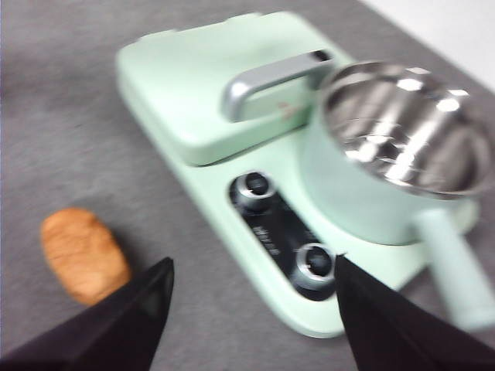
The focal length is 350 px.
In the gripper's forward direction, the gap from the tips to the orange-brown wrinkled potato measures 13.7 centimetres.
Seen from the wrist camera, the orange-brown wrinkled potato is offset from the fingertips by 13.7 centimetres left.
